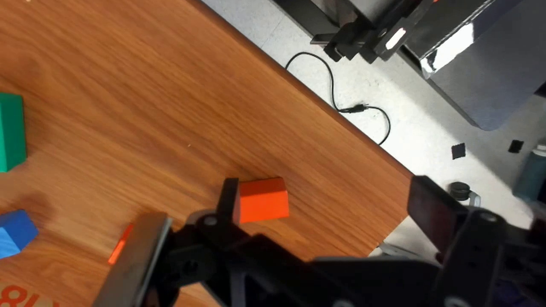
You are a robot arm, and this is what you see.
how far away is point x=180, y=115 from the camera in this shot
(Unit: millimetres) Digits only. 284
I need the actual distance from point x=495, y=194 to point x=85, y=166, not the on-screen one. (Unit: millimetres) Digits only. 1716
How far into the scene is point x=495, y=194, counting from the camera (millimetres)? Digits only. 1480
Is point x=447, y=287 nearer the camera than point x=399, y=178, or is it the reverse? point x=447, y=287
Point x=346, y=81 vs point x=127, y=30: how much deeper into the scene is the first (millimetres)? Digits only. 991
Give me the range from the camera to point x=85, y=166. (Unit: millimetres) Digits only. 291
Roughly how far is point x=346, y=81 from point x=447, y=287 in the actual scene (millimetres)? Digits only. 1240
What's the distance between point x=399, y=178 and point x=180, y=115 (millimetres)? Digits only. 231
